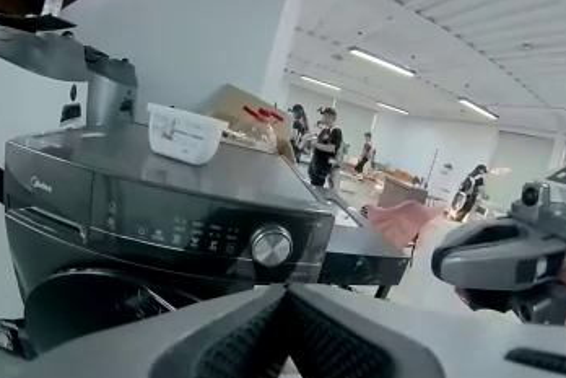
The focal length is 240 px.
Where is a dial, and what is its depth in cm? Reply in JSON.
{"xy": [269, 246], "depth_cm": 36.0}
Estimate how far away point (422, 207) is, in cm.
240.5
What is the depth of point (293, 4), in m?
1.887
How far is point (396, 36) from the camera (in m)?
2.948
